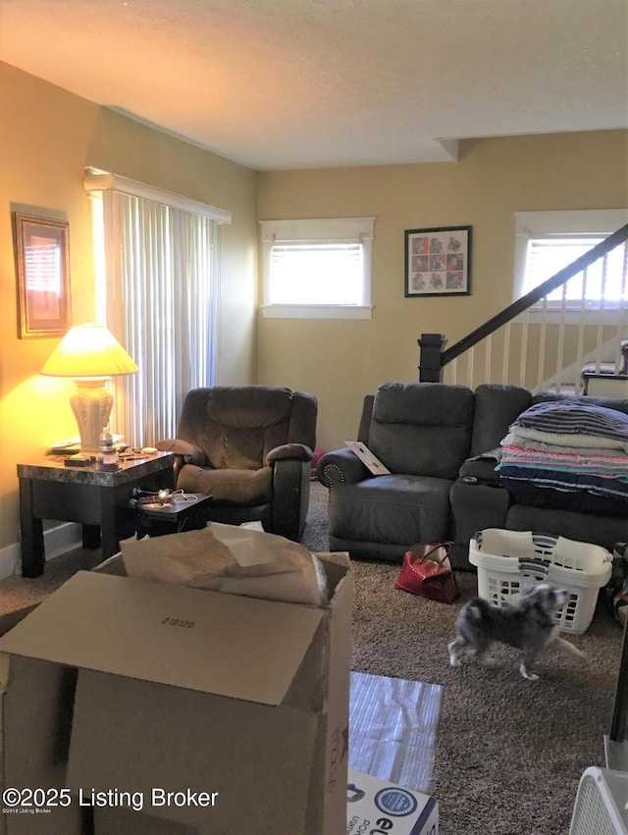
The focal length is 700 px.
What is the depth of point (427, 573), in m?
3.303
